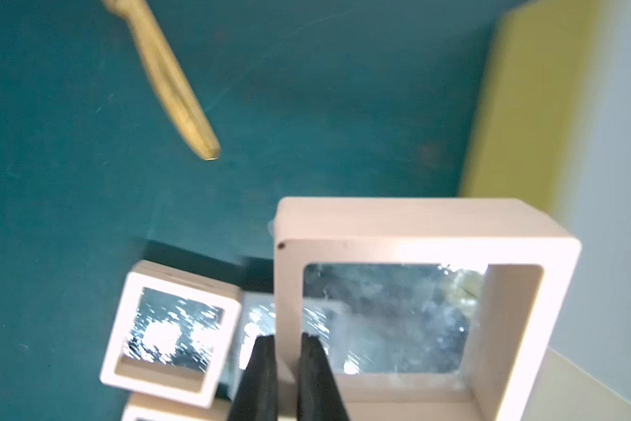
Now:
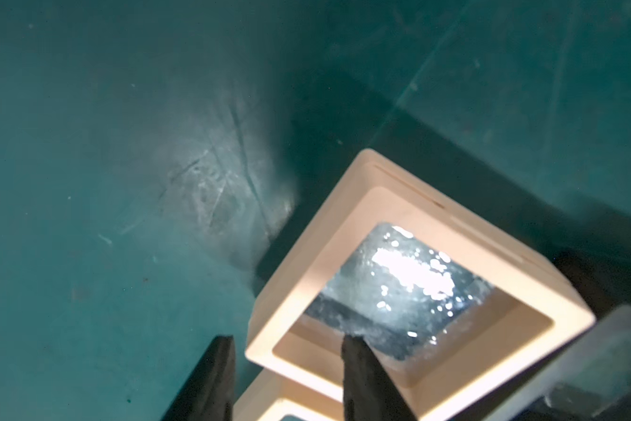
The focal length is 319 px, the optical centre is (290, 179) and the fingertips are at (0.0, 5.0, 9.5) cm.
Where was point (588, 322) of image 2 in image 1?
[239, 306]
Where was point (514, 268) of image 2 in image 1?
[198, 291]
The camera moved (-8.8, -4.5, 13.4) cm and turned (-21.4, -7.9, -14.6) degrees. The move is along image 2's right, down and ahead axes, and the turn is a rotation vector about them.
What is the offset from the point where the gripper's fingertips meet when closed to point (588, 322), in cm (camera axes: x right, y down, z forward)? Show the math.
Match in image 1: (239, 306)
Lens distortion: small
Without the rotation = (239, 306) rotated by (21.4, 7.9, 14.6) degrees = (272, 171)
Disparity in x = 272 − 588 = -316 px
Pixels from centre = 272 − 290 = -18 px
Depth = (focal length × move right − pixels from centre × move ahead) / disparity = (319 × (-8.8) − (-18) × 13.4) / (-316) = (-2807.2 − (-241.2)) / (-316) = -2566 / (-316) = 8.1 cm
Right of the camera ≈ 7.7 cm
Down from the camera ≈ 3.5 cm
From the fingertips = (right, down, depth) − fingertips = (7.7, 3.5, 8.1) − (0.0, 5.0, 9.5) = (7.7, -1.5, -1.4) cm
Between the fingers? no
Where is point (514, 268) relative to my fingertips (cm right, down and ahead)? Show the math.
Match in image 1: (198, 291)
Lens distortion: small
Without the rotation = (198, 291) rotated by (21.4, 7.9, 14.6) degrees = (238, 148)
Disparity in x = 238 − 514 = -276 px
Pixels from centre = 238 − 290 = -52 px
Depth = (focal length × move right − pixels from centre × move ahead) / disparity = (319 × (-8.8) − (-52) × 13.4) / (-276) = (-2807.2 − (-696.8)) / (-276) = -2110.4 / (-276) = 7.6 cm
Right of the camera = (x − centre x) × depth / focal length = (514 − 290) × 7.6 / 319 = 5.3 cm
Down from the camera = (y − centre y) × depth / focal length = (268 − 179) × 7.6 / 319 = 2.1 cm
From the fingertips = (right, down, depth) − fingertips = (5.3, 2.1, 7.6) − (0.0, 5.0, 9.5) = (5.3, -2.9, -1.9) cm
Between the fingers? no
